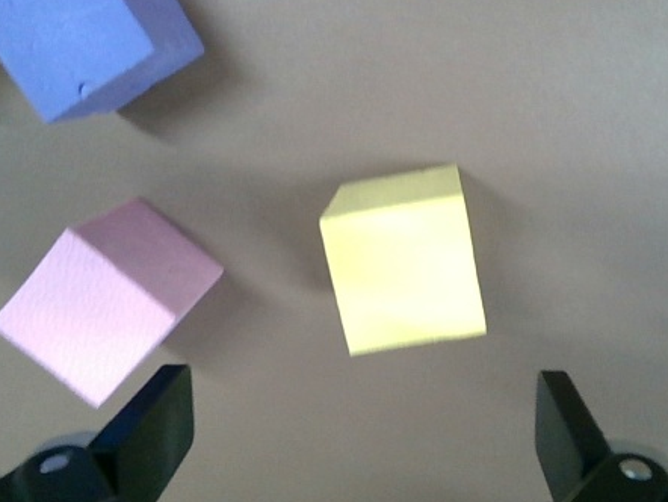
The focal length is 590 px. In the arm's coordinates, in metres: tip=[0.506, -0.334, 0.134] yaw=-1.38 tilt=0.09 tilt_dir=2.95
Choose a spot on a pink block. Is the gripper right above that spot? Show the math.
Pink block: pixel (120, 278)
Where the gripper would land: (383, 299)
Offset right in the image ≈ -0.112 m
Offset up in the image ≈ 0.007 m
Image right, in the arm's axes = (cos(yaw), sin(yaw)) = (cos(-1.38), sin(-1.38)) = (0.190, -0.982)
Image up, in the arm's axes = (-sin(yaw), cos(yaw)) = (0.982, 0.190)
Move = offset right · image right + offset up · image up = -0.112 · (0.190, -0.982) + 0.007 · (0.982, 0.190) = (-0.014, 0.111) m
New position = tip + move = (0.506, -0.334) + (-0.014, 0.111) = (0.492, -0.223) m
Length of the move = √((-0.014)² + 0.111²) = 0.112 m
Lined up (within 0.02 m)? 0.112 ≥ 0.02, so no
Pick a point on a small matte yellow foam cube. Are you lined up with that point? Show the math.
Small matte yellow foam cube: pixel (395, 233)
Where the gripper would land: (383, 299)
Offset right in the image ≈ 0.005 m
Offset up in the image ≈ 0.027 m
Image right, in the arm's axes = (cos(yaw), sin(yaw)) = (cos(-1.38), sin(-1.38)) = (0.190, -0.982)
Image up, in the arm's axes = (-sin(yaw), cos(yaw)) = (0.982, 0.190)
Move = offset right · image right + offset up · image up = 0.005 · (0.190, -0.982) + 0.027 · (0.982, 0.190) = (0.027, 0.000) m
New position = tip + move = (0.506, -0.334) + (0.027, 0.000) = (0.533, -0.334) m
Length of the move = √(0.027² + 0.000²) = 0.027 m
Lined up (within 0.02 m)? 0.027 ≥ 0.02, so no
